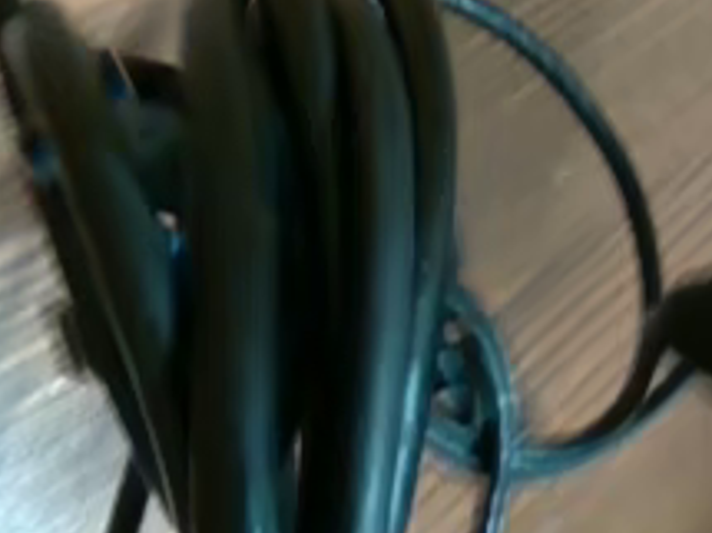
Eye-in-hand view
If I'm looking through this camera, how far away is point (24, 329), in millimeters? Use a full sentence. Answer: The depth of point (24, 329) is 209 millimeters.
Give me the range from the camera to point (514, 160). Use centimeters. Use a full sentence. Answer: The depth of point (514, 160) is 29.5 centimeters.
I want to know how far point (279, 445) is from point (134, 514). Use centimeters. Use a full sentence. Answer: The distance of point (279, 445) from point (134, 514) is about 17.2 centimeters.
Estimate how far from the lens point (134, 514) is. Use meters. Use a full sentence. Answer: The range from the camera to point (134, 514) is 0.233 meters.
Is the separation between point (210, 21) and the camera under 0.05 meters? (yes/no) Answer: no
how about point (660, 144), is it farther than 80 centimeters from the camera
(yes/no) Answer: no
